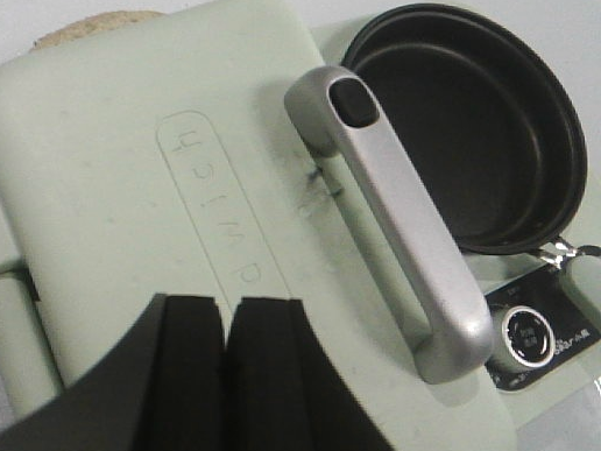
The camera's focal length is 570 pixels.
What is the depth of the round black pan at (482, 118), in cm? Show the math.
Physical size: about 16.6 cm
Edge pixels: (407, 6), (555, 236)
Size in pixels = sqrt((555 - 407)^2 + (236 - 6)^2) = 274 px
Distance from the camera = focal length * physical size / size in pixels = 570 * 16.6 / 274 = 34.5 cm
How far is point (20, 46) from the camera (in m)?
0.37
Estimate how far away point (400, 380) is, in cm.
23.6
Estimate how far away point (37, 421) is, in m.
0.07
